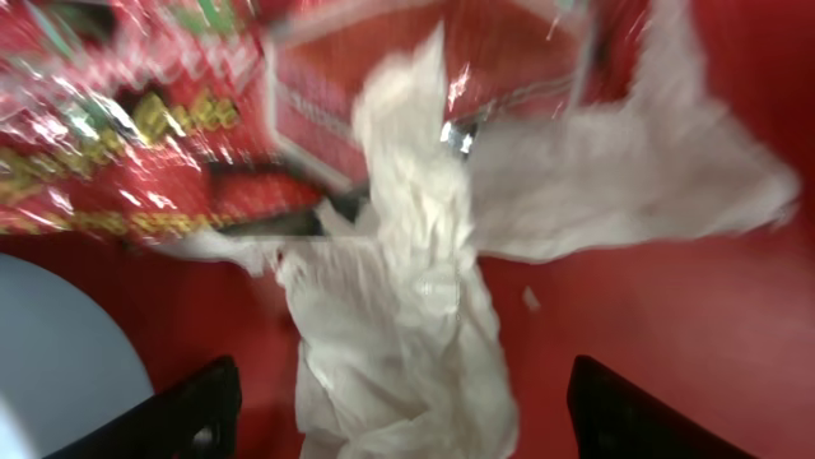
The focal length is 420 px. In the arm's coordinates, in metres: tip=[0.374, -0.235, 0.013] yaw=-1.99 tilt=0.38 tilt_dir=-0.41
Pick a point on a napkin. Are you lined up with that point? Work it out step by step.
Napkin: pixel (401, 344)
Going straight down, the gripper lands at: (404, 367)
Error right in the image ≈ 0.000 m
Error up in the image ≈ 0.005 m
Image right, in the arm's axes = (cos(yaw), sin(yaw)) = (cos(-1.99), sin(-1.99)) = (-0.407, -0.913)
Image up, in the arm's axes = (-sin(yaw), cos(yaw)) = (0.913, -0.407)
Move = error right × image right + error up × image up = 0.000 × (-0.407, -0.913) + 0.005 × (0.913, -0.407) = (0.005, -0.002) m
Goal = tip + move = (0.374, -0.235) + (0.005, -0.002) = (0.379, -0.237) m
Distance to move = √(0.005² + (-0.002)²) = 0.005 m
Lined up (within 0.02 m)? 0.005 < 0.02, so yes
